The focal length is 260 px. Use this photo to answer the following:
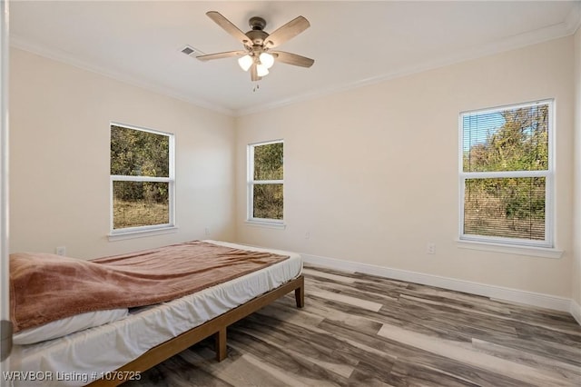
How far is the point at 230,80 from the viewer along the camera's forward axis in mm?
3615

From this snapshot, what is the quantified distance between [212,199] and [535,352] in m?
4.38

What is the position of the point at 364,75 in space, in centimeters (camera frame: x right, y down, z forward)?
(100, -160, 350)

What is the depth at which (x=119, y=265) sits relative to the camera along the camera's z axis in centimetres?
215

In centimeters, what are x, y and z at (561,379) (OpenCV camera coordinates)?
(171, 117, 162)

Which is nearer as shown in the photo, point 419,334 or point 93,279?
point 93,279

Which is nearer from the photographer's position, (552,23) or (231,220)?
(552,23)

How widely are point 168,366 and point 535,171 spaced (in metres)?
3.74

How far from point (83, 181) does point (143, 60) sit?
1.62 m

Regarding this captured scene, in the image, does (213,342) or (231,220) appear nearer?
(213,342)

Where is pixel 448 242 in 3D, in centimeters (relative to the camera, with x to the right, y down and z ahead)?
(188, 58, 307)

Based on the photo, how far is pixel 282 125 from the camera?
177 inches

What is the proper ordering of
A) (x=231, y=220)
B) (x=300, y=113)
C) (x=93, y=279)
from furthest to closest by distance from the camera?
(x=231, y=220) > (x=300, y=113) > (x=93, y=279)

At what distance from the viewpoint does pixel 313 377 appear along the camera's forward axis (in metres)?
1.64

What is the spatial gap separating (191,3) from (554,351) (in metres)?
3.91

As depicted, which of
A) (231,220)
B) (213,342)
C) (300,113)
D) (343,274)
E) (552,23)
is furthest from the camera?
(231,220)

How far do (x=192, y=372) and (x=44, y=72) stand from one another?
3.39m

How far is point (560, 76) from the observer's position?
98.3 inches

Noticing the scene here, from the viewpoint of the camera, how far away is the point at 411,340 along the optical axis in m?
2.04

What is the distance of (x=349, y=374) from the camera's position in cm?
167

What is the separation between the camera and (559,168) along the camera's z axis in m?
2.50

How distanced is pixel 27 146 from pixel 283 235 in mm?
3428

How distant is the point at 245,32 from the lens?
257 cm
